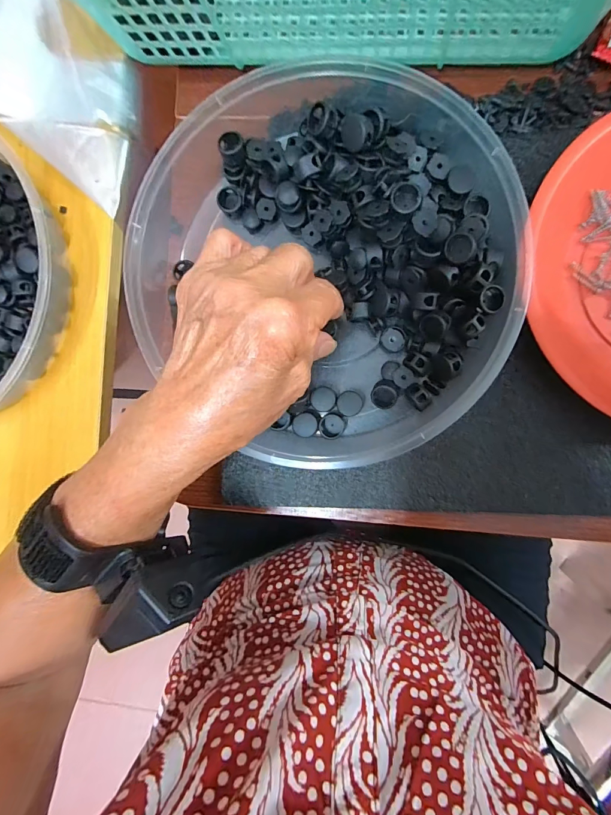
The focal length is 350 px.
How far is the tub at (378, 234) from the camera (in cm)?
23.0
